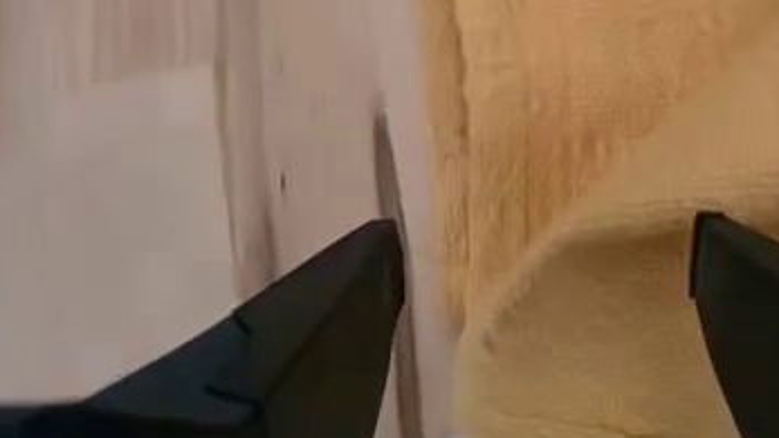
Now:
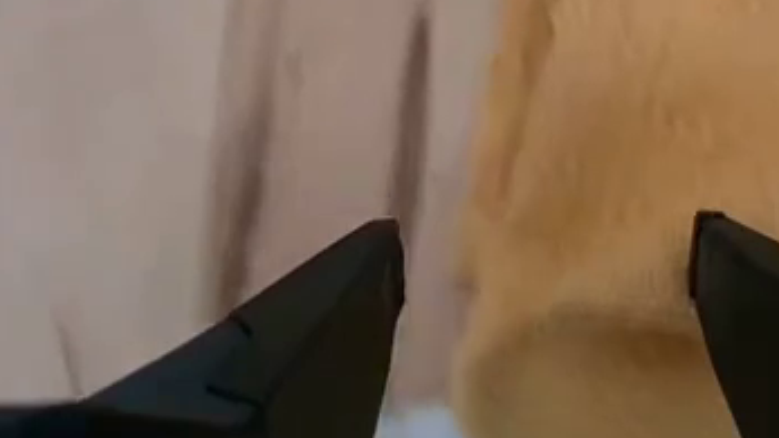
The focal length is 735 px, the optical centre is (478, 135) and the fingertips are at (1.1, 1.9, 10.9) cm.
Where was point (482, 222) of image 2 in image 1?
[457, 271]
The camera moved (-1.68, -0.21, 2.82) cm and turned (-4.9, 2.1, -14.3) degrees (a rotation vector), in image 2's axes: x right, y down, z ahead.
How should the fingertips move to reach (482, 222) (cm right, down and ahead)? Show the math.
In image 1: (457, 271)
Lens distortion: small
Without the rotation = (457, 271) rotated by (4.9, -2.1, 14.3) degrees = (406, 195)
Disparity in x = 406 - 482 = -76 px
Pixels from centre = 406 - 478 = -72 px
Depth = (focal length · move right - pixels from centre · move ahead) / disparity = (735 · (-1.68) - (-72) · 2.82) / (-76) = (-1234.8 - (-203.04)) / (-76) = -1031.76 / (-76) = 13.6 cm
Right of the camera = (x - centre x) · depth / focal length = (482 - 478) · 13.6 / 735 = 0.1 cm
Down from the camera = (y - centre y) · depth / focal length = (222 - 135) · 13.6 / 735 = 1.6 cm
From the fingertips = (right, down, depth) - fingertips = (0.1, 1.6, 13.6) - (1.1, 1.9, 10.9) = (-1.0, -0.3, 2.7) cm
Is that point where the fingertips would close? no
